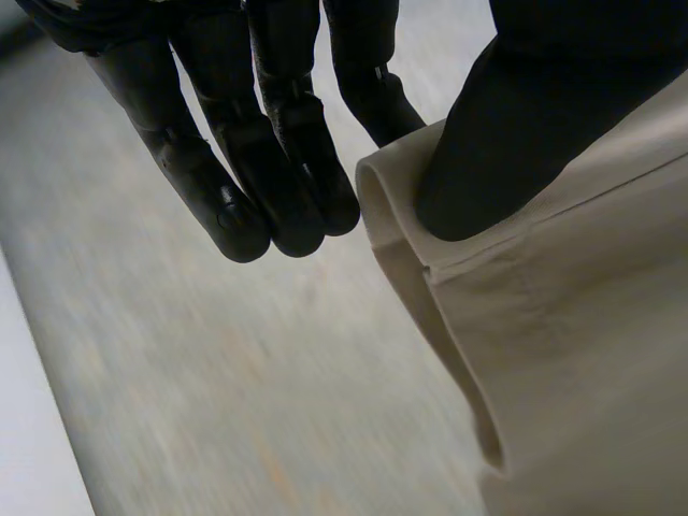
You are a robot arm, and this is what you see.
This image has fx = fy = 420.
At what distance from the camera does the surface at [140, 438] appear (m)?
It's about 0.636 m away.
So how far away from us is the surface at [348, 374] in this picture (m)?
Estimated at 0.611 m.
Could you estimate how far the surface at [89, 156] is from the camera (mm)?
Estimated at 742 mm.
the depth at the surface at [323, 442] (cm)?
Its depth is about 59.8 cm.
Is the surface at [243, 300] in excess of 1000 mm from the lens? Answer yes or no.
No.
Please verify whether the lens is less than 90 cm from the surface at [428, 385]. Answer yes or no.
Yes.
